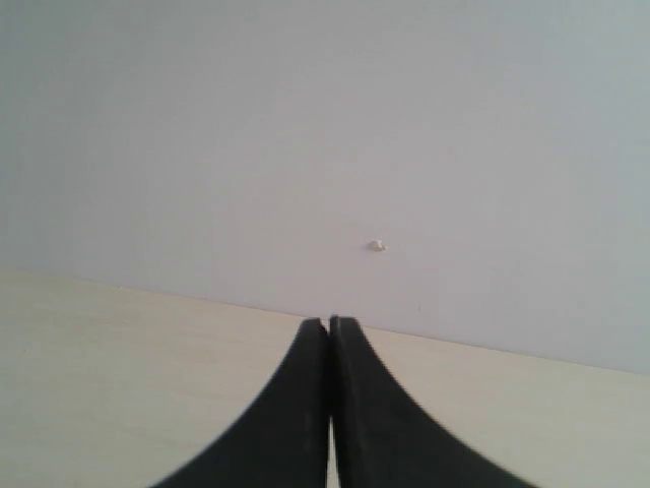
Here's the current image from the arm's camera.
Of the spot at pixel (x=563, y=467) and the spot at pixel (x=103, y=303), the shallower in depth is the spot at pixel (x=563, y=467).
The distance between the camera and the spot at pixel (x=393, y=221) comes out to 30.0 inches.
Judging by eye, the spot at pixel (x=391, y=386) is 3.4 inches from the camera.
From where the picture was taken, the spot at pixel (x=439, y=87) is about 27.8 inches away.
